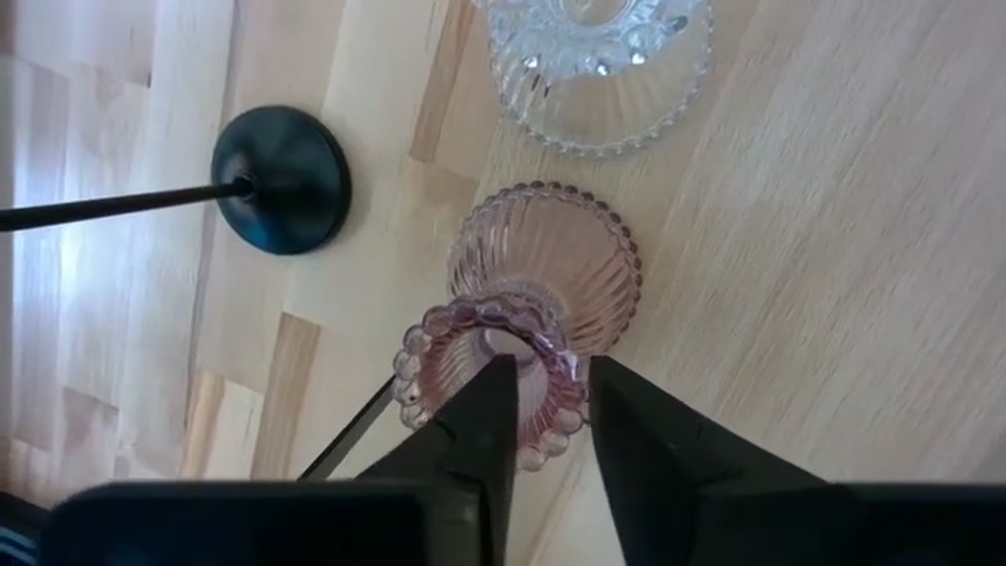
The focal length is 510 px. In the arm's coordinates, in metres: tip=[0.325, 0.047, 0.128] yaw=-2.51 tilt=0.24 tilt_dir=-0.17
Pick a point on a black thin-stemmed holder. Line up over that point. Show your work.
Black thin-stemmed holder: pixel (280, 189)
Where the gripper would land: (555, 373)
Error right in the image ≈ -0.132 m
Error up in the image ≈ 0.042 m
Image right, in the arm's axes = (cos(yaw), sin(yaw)) = (cos(-2.51), sin(-2.51)) = (-0.807, -0.590)
Image up, in the arm's axes = (-sin(yaw), cos(yaw)) = (0.590, -0.807)
Move = error right × image right + error up × image up = -0.132 × (-0.807, -0.590) + 0.042 × (0.590, -0.807) = (0.131, 0.044) m
New position = tip + move = (0.325, 0.047) + (0.131, 0.044) = (0.456, 0.091) m
Distance to move = √(0.131² + 0.044²) = 0.138 m
Already lined up (within 0.02 m)? 0.138 ≥ 0.02, so no
